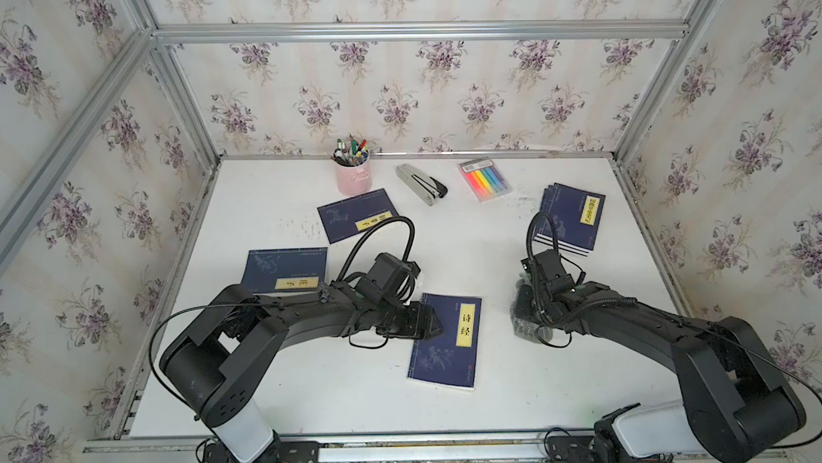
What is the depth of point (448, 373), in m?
0.83
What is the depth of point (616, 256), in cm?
102.9
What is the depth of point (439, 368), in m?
0.85
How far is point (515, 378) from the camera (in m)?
0.85
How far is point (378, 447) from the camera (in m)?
0.78
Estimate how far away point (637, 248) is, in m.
1.06
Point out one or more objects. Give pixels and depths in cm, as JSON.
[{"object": "grey patterned cloth", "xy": [524, 329], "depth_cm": 90.1}, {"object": "blue book", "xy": [577, 212], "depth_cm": 108.2}, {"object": "grey black stapler", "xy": [428, 193], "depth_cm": 112.0}, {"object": "blue book", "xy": [345, 219], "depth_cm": 108.6}, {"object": "blue book", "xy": [271, 271], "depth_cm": 98.4}, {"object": "pink pen cup", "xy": [353, 182], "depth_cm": 108.1}]
